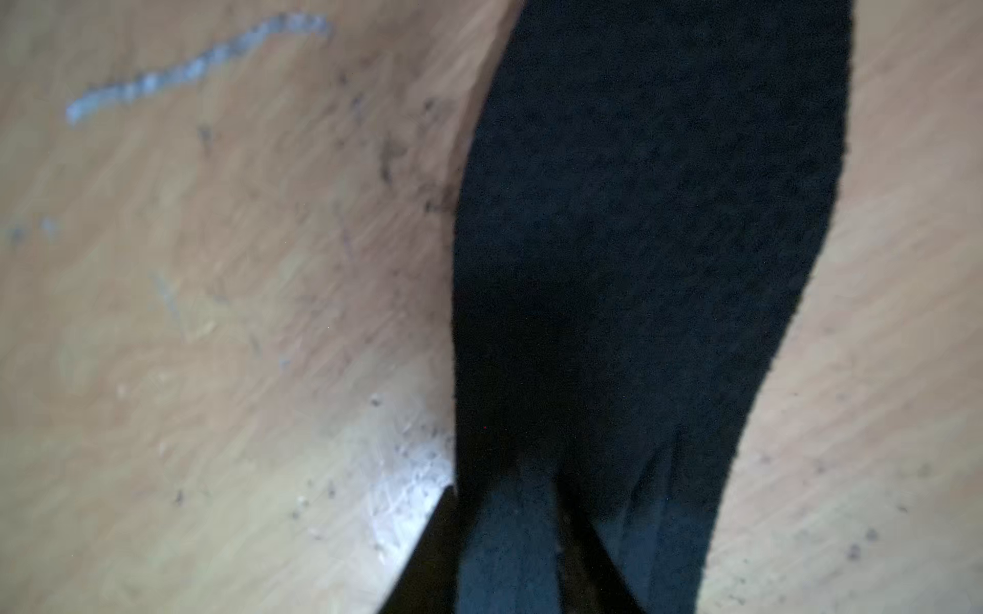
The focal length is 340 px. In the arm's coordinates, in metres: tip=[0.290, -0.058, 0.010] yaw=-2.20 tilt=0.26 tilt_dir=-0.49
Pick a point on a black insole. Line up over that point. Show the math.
Black insole: at (653, 169)
Spot straight below the gripper: (496, 500)
Error right in the picture ≈ 0.035 m
Error up in the picture ≈ 0.081 m
Picture right, in the arm's axes = (cos(yaw), sin(yaw)) = (cos(-2.20), sin(-2.20)) = (-0.589, -0.808)
Picture up, in the arm's axes = (-sin(yaw), cos(yaw)) = (0.808, -0.589)
Move = error right * picture right + error up * picture up = 0.035 * (-0.589, -0.808) + 0.081 * (0.808, -0.589) = (0.045, -0.076) m
Target = tip + move = (0.290, -0.058) + (0.045, -0.076) = (0.335, -0.134) m
Length of the move = sqrt(0.045^2 + (-0.076)^2) = 0.088 m
Already lined up (within 0.02 m)? 0.088 >= 0.02, so no
